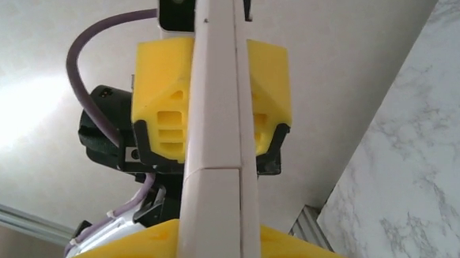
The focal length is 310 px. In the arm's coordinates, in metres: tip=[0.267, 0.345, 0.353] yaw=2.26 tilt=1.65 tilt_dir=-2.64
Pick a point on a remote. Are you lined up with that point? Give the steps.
Remote: pixel (214, 43)
Where the gripper would land if it went straight down: right of the picture
Gap right in the picture ≈ 0.051 m (measured parallel to the ground, though from here the point appears left of the landing spot)
Gap up in the picture ≈ 0.018 m
Picture right, in the arm's axes = (cos(yaw), sin(yaw)) = (cos(2.26), sin(2.26)) = (-0.636, 0.772)
Picture up, in the arm's axes = (-sin(yaw), cos(yaw)) = (-0.772, -0.636)
Move = gap right · picture right + gap up · picture up = 0.051 · (-0.636, 0.772) + 0.018 · (-0.772, -0.636) = (-0.046, 0.028) m
Goal = tip + move = (0.267, 0.345) + (-0.046, 0.028) = (0.221, 0.373) m
Length of the move = √((-0.046)² + 0.028²) = 0.054 m
Lined up (within 0.02 m)? 0.054 ≥ 0.02, so no
